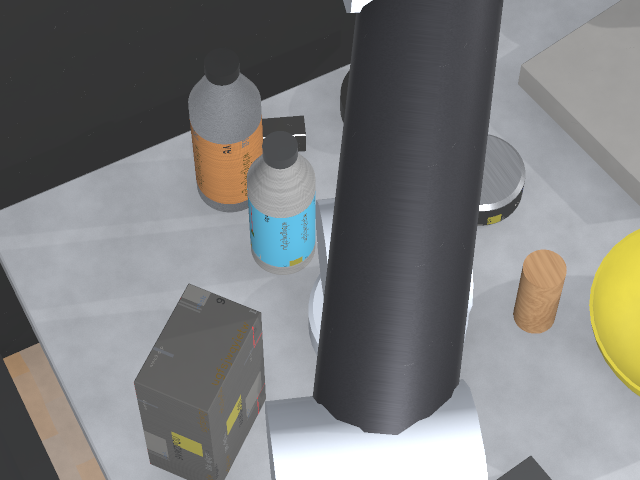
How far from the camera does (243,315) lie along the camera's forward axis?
55.68 inches

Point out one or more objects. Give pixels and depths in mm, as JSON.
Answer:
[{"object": "bottle", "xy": [224, 131], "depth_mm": 1537}]

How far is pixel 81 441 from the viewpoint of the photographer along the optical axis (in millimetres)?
2254

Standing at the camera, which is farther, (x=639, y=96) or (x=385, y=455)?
(x=639, y=96)

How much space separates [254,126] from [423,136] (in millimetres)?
583

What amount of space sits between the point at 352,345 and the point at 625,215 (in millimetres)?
714

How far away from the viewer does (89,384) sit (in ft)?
5.131

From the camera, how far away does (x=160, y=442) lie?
147.1 cm

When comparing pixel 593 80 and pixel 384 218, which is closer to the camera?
pixel 384 218

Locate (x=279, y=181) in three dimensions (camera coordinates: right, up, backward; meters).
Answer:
(-0.034, 0.049, -1.504)

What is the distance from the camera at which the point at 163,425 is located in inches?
56.52

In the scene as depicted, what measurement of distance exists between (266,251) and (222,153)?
0.319 feet

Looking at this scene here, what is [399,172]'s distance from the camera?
0.986 m

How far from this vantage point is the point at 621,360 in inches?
61.29

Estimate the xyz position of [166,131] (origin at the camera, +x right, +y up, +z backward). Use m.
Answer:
(-0.178, 0.126, -2.068)

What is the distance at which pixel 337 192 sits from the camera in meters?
1.023

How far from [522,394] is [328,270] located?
57.5 cm
